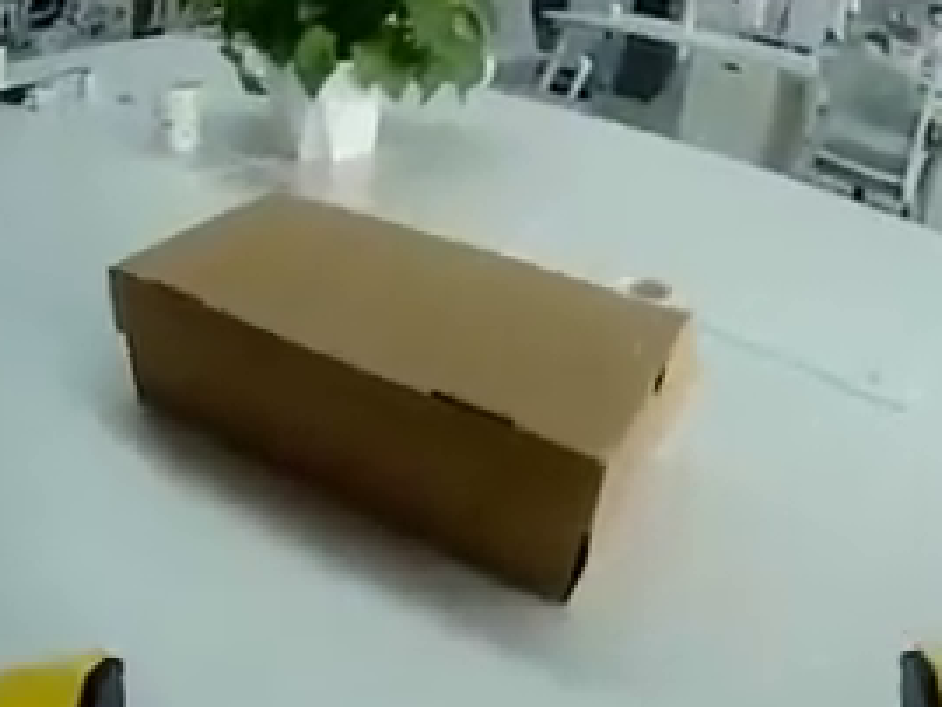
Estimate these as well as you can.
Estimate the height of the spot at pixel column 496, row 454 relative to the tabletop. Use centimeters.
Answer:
7.4 centimeters
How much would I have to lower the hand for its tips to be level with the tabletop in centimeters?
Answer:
15.9 centimeters
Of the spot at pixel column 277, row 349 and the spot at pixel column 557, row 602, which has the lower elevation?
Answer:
The spot at pixel column 557, row 602
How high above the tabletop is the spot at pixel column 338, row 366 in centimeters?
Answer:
8.8 centimeters
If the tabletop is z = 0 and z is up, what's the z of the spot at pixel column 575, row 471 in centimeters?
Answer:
8.1 centimeters
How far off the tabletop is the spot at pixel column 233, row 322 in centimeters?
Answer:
8.8 centimeters
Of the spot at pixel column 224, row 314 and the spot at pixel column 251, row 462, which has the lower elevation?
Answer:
The spot at pixel column 251, row 462
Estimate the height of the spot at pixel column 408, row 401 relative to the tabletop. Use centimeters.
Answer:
8.4 centimeters
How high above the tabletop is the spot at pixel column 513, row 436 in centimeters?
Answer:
8.7 centimeters
